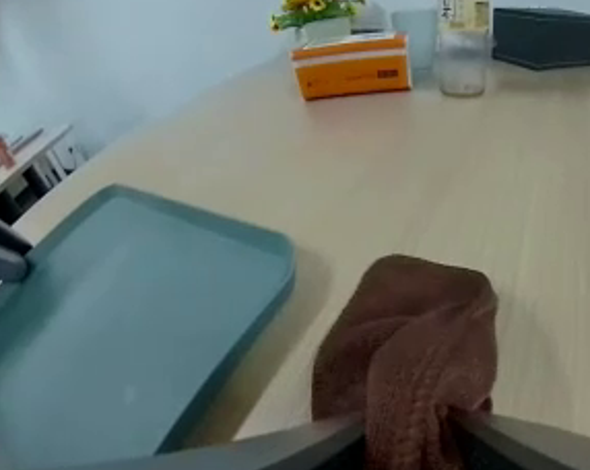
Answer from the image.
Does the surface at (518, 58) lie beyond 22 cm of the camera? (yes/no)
Yes.
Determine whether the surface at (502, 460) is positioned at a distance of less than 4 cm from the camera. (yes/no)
No.
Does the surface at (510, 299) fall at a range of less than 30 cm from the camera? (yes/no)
Yes.
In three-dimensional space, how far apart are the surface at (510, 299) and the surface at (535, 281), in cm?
2.0
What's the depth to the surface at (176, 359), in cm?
17.6
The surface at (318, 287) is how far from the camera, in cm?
17.7
